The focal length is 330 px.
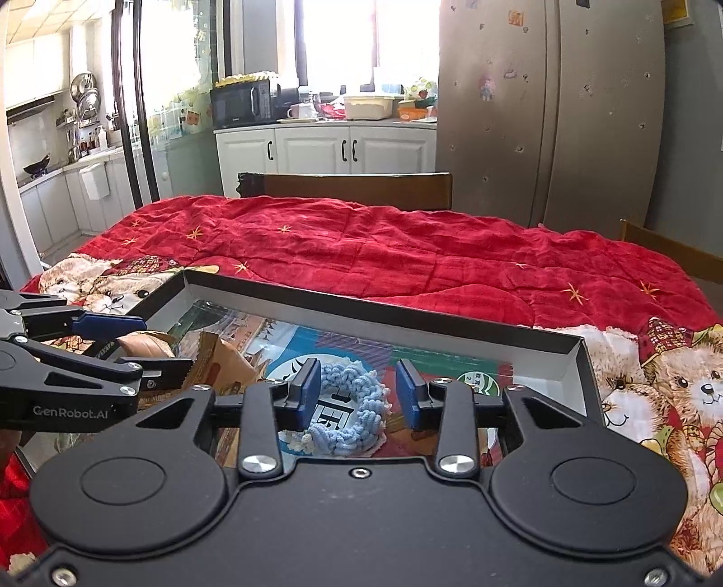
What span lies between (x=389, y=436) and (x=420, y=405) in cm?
9.2

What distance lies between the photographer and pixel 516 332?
0.20 m

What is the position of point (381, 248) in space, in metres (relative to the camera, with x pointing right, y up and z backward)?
(0.024, 0.039, -0.365)

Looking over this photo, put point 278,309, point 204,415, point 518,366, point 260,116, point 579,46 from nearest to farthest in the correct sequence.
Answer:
point 204,415, point 518,366, point 278,309, point 579,46, point 260,116

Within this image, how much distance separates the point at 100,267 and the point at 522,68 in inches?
51.26

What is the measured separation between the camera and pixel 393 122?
1516mm

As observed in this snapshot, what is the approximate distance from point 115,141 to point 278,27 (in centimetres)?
215.8

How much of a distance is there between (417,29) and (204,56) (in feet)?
4.53

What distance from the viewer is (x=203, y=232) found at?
1.403 ft

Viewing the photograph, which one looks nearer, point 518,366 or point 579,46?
point 518,366

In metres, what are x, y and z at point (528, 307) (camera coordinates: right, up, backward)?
(0.154, -0.021, -0.279)

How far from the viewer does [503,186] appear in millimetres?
1147

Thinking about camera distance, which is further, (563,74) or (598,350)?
(563,74)

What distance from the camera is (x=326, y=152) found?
168.5 cm

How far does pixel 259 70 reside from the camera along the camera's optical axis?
74.72 inches

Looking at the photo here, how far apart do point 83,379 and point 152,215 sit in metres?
0.51

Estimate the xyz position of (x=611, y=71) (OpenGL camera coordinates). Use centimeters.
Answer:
(90.8, 76.7, -76.6)

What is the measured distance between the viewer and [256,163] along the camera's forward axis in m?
1.85

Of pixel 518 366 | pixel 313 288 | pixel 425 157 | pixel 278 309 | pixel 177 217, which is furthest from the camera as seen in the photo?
pixel 425 157

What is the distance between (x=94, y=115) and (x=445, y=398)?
4.22 metres

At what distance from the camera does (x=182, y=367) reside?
0.554ft

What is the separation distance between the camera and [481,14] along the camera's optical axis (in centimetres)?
84.0

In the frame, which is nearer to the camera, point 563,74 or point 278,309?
point 278,309
